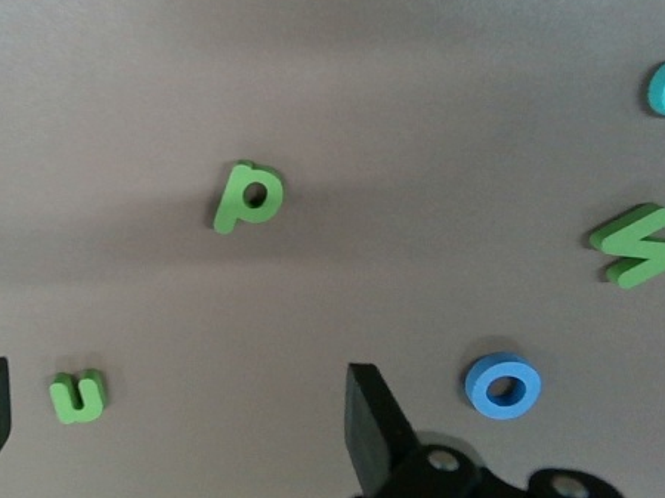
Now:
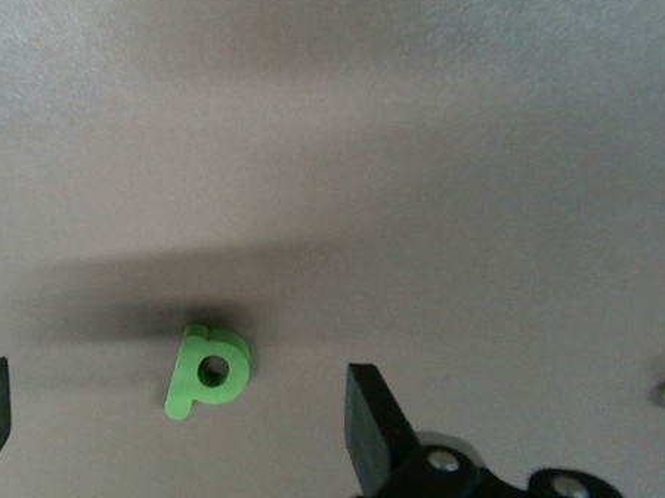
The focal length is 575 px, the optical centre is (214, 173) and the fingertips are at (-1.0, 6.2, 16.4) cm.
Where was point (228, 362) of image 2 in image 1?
[266, 188]
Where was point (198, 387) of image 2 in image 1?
[241, 207]
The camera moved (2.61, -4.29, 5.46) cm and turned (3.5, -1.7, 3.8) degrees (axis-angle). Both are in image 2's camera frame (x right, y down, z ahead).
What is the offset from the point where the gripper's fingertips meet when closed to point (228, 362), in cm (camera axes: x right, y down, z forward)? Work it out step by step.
Match in image 1: (266, 188)
Lens distortion: small
Corrected for the turn = (266, 188) rotated by (-3.5, 1.7, -3.8) degrees = (286, 219)
Shift in y = 219 - 362 = -143 px
Pixels from centre = 219 - 173 = 46 px
Depth = (focal length * move down - pixels from centre * move ahead) / shift = (575 * (-4.29) - 46 * 5.46) / (-143) = (-2466.75 - 251.16) / (-143) = -2717.91 / (-143) = 19.0 cm
Right of the camera = (x - centre x) * depth / focal length = (228 - 214) * 19.0 / 575 = 0.5 cm
Down from the camera = (y - centre y) * depth / focal length = (362 - 173) * 19.0 / 575 = 6.2 cm
From the fingertips = (right, down, depth) - fingertips = (0.5, 6.2, 19.0) - (-1.0, 6.2, 16.4) = (1.5, 0.0, 2.6) cm
Would closing now pinch that exact spot? no
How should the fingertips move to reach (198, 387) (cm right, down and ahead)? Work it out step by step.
Match in image 1: (241, 207)
Lens distortion: small
Corrected for the turn = (241, 207) rotated by (-3.5, 1.7, -3.8) degrees = (262, 240)
Shift in y = 240 - 387 = -147 px
Pixels from centre = 240 - 173 = 67 px
Depth = (focal length * move down - pixels from centre * move ahead) / shift = (575 * (-4.29) - 67 * 5.46) / (-147) = (-2466.75 - 365.82) / (-147) = -2832.57 / (-147) = 19.3 cm
Right of the camera = (x - centre x) * depth / focal length = (198 - 214) * 19.3 / 575 = -0.5 cm
Down from the camera = (y - centre y) * depth / focal length = (387 - 173) * 19.3 / 575 = 7.2 cm
From the fingertips = (right, down, depth) - fingertips = (-0.5, 7.2, 19.3) - (-1.0, 6.2, 16.4) = (0.5, 1.0, 2.9) cm
Would closing now pinch that exact spot? no
